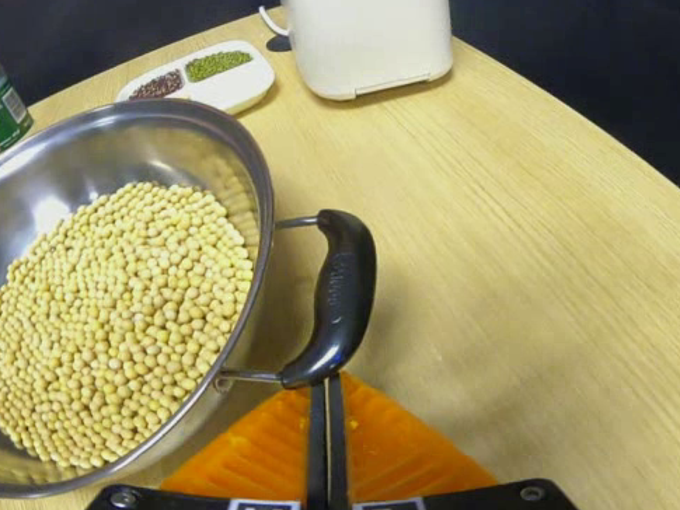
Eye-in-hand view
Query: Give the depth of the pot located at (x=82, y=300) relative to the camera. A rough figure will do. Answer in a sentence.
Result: Along the camera's viewing axis, the pot located at (x=82, y=300) is 22 cm out.
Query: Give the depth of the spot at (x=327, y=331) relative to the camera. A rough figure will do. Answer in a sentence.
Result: Along the camera's viewing axis, the spot at (x=327, y=331) is 13 cm out.
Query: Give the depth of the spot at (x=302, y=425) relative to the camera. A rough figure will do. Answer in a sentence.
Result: Along the camera's viewing axis, the spot at (x=302, y=425) is 12 cm out.
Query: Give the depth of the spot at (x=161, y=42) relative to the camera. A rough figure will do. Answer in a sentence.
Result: Along the camera's viewing axis, the spot at (x=161, y=42) is 55 cm out.
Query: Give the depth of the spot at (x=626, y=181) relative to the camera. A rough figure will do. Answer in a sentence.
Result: Along the camera's viewing axis, the spot at (x=626, y=181) is 23 cm out.
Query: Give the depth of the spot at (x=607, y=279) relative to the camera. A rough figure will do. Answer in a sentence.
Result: Along the camera's viewing axis, the spot at (x=607, y=279) is 19 cm out.
